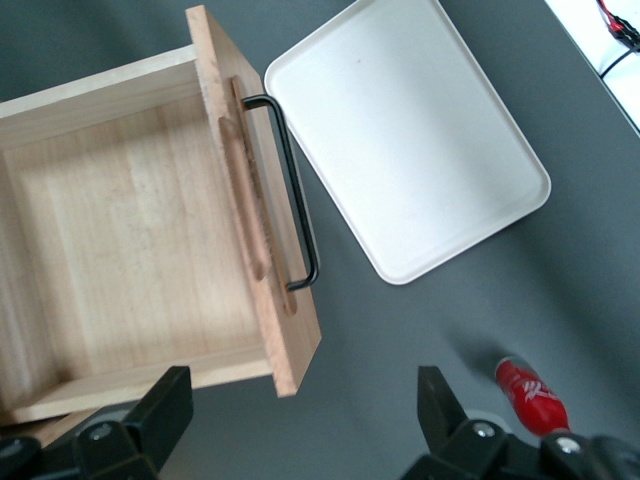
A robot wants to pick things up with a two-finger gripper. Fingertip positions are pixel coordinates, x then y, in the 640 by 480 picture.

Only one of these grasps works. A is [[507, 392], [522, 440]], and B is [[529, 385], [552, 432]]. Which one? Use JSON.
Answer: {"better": "B", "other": "slips"}

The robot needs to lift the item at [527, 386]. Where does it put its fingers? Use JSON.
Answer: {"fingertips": [[504, 416], [582, 406]]}

